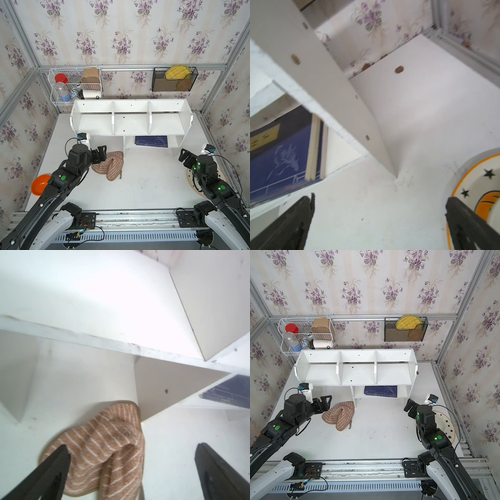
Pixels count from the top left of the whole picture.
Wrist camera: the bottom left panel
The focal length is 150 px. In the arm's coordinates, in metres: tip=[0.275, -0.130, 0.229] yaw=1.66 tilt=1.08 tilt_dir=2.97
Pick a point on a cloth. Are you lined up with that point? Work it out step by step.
Cloth: at (108, 453)
Where the gripper would land if it went straight down: (84, 458)
Offset right in the image ≈ 0.034 m
Offset up in the image ≈ 0.007 m
Image right, in the arm's axes = (cos(yaw), sin(yaw)) = (cos(1.66), sin(1.66)) = (-0.089, 0.996)
Image up, in the arm's axes = (-sin(yaw), cos(yaw)) = (-0.996, -0.089)
Move = offset right × image right + offset up × image up = 0.034 × (-0.089, 0.996) + 0.007 × (-0.996, -0.089) = (-0.010, 0.033) m
Goal = tip + move = (0.275, -0.130) + (-0.010, 0.033) = (0.265, -0.097) m
Distance to move = √((-0.010)² + 0.033²) = 0.034 m
Lined up (within 0.02 m)? 0.034 ≥ 0.02, so no
